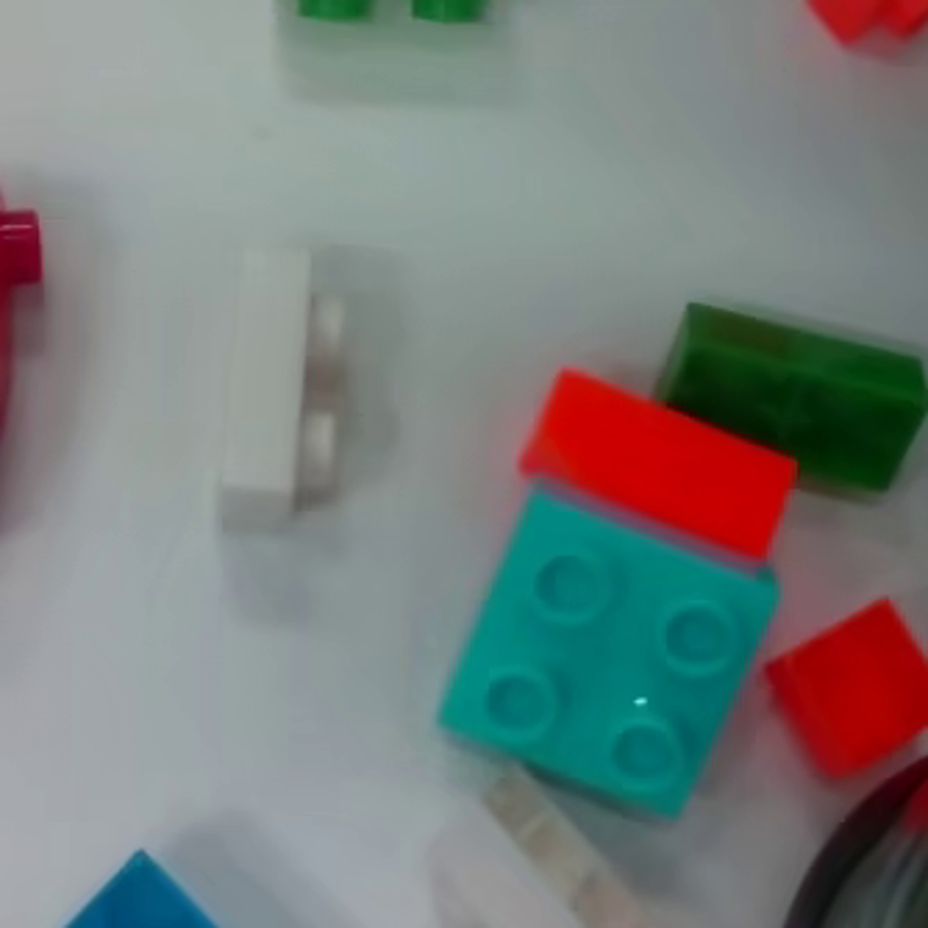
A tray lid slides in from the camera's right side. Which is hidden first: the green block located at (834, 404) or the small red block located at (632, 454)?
The green block.
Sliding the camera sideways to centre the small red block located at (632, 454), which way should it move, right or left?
Right.
